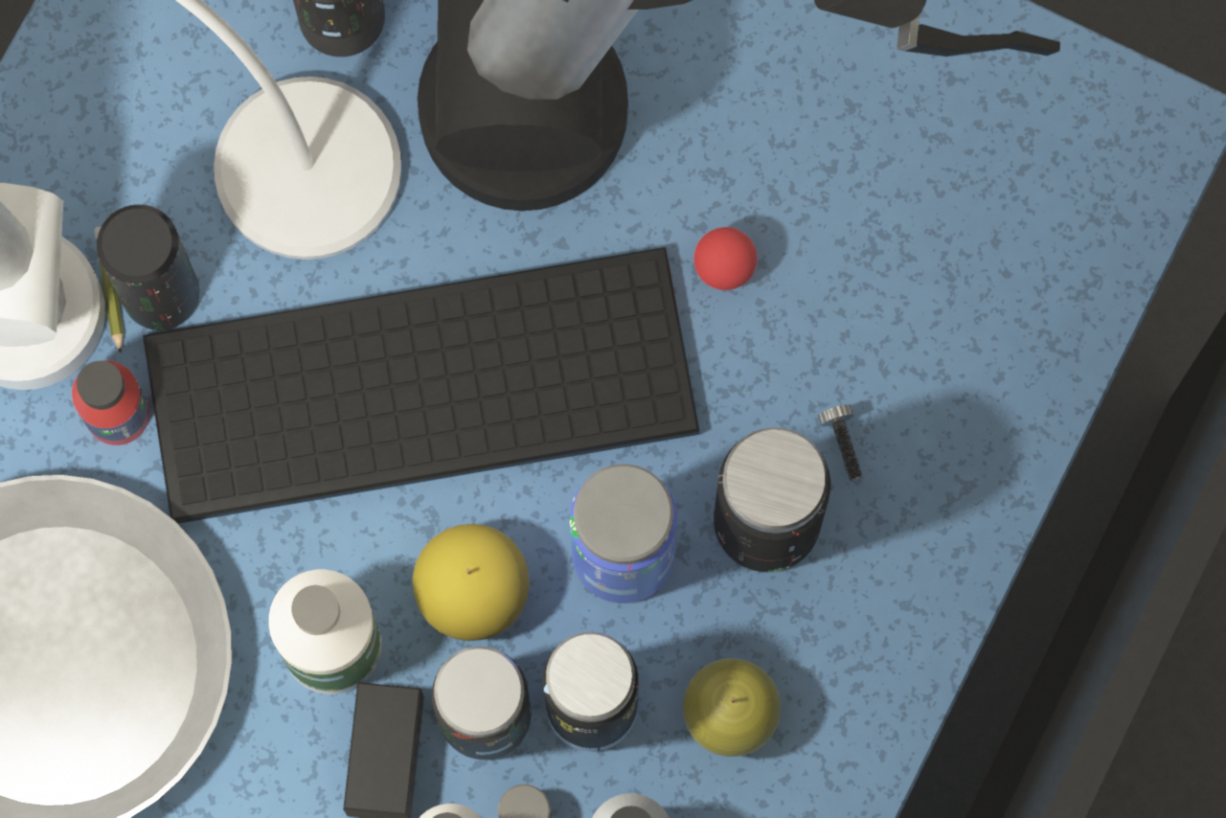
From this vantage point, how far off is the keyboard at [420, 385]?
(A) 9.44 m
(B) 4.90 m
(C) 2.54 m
C

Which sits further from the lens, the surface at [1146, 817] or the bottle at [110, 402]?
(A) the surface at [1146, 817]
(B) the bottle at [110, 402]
A

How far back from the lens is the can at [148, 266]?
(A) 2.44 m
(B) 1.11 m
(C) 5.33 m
A

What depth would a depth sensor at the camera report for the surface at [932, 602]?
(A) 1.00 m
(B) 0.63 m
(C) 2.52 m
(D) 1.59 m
C

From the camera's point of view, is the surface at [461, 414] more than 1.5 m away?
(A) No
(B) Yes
B

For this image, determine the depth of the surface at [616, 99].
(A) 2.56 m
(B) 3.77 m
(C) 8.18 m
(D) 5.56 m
A

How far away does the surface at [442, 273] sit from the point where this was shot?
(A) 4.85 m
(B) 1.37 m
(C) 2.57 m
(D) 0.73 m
C

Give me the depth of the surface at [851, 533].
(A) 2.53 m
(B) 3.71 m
A

